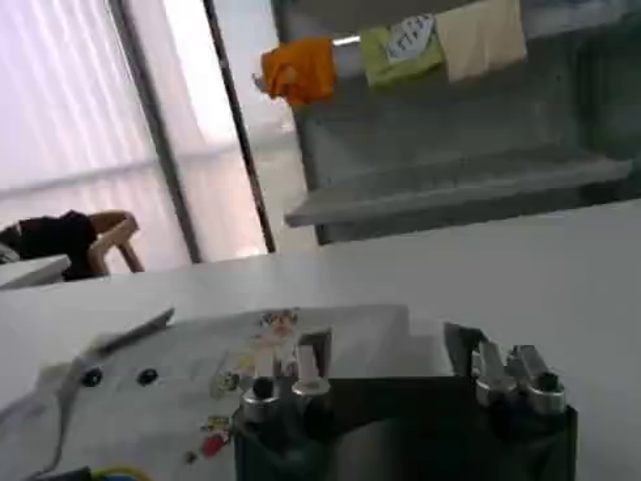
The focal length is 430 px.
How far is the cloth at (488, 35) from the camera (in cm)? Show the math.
Actual size ≈ 18.7 cm
Endpoints: (442, 48), (522, 27)
Size in pixels = √((522 - 442)² + (48 - 27)²) = 83 px
Distance = focal length × actual size / size in pixels = 430 × 18.7 / 83 = 96.9 cm
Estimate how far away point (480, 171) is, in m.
1.248
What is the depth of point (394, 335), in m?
0.317
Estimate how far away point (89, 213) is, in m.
2.027
